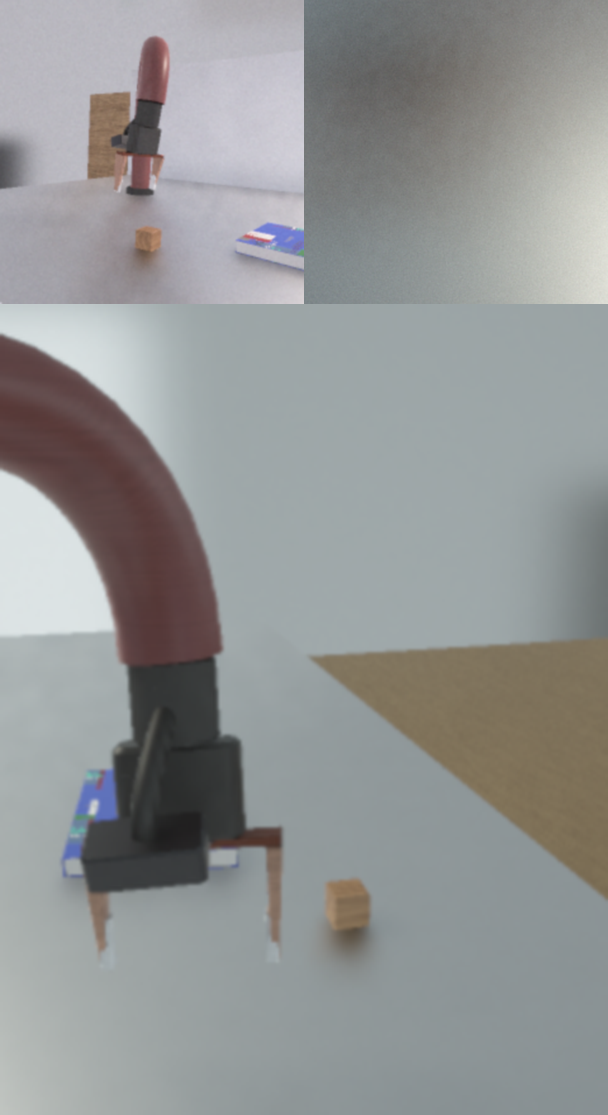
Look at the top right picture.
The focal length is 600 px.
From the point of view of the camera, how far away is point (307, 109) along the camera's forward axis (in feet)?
0.479

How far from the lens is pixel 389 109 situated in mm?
147

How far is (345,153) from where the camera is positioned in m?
0.149

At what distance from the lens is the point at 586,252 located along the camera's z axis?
0.160 m

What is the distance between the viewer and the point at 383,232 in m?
0.155

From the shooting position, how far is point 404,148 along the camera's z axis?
5.91 inches

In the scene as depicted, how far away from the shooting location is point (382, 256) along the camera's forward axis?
0.156m

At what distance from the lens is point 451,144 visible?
15.1 centimetres

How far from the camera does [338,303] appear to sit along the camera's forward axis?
0.159 meters
